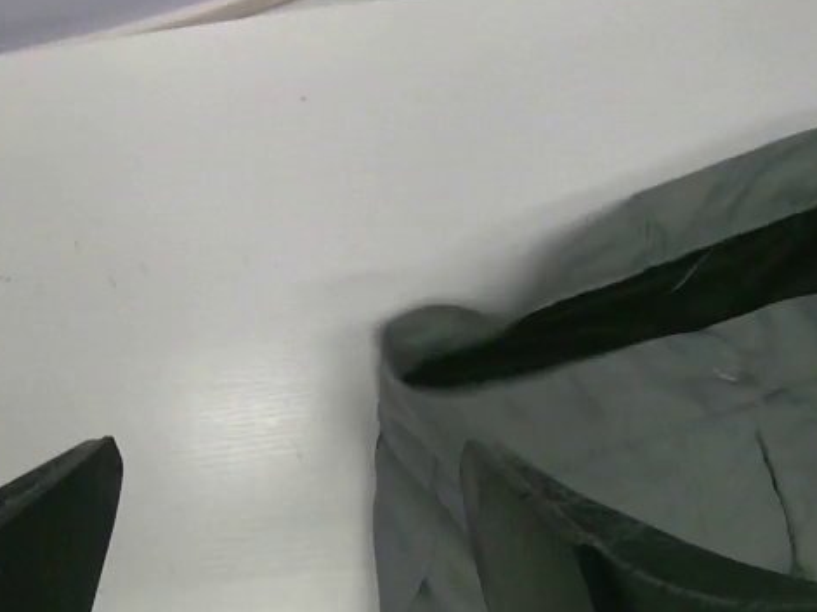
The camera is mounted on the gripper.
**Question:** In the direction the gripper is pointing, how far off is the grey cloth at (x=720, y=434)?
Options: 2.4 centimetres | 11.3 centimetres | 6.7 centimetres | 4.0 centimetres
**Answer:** 11.3 centimetres

